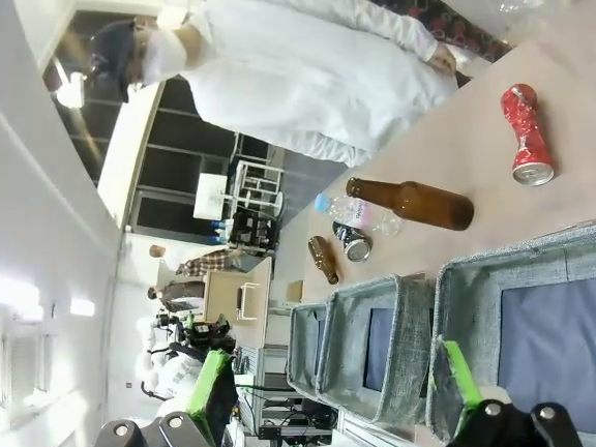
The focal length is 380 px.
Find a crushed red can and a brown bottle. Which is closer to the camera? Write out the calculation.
Crushed red can: pixel (533, 170), depth: about 38.1 cm
Brown bottle: pixel (413, 201), depth: about 48.8 cm
Comparison: 38.1 < 48.8
Closer to the camera: crushed red can
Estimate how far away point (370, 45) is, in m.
0.728
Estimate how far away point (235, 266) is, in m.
5.307
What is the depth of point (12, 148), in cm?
179.4
